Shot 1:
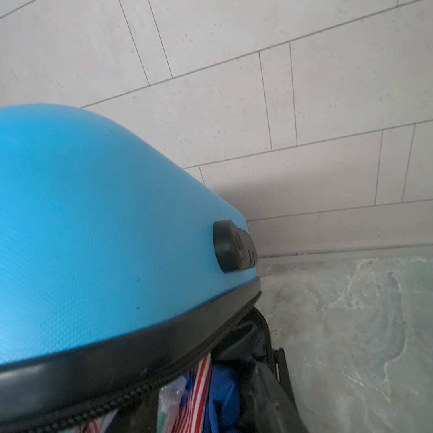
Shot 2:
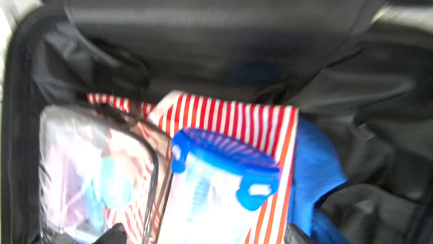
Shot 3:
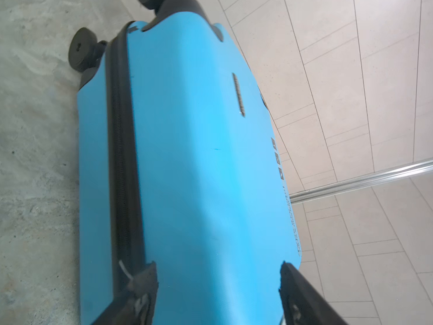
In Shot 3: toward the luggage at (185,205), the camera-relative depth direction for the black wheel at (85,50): closer
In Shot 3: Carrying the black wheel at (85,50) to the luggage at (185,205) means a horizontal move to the right in the frame.
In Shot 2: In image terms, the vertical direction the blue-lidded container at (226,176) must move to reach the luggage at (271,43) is up.
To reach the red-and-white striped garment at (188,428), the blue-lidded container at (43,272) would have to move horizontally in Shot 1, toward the right.
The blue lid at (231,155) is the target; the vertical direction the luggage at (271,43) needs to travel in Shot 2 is down.
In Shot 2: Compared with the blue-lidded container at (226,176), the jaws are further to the left in the image.
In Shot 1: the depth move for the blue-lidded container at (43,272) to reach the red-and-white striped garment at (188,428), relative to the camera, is farther
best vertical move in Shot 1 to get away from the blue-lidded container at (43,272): down
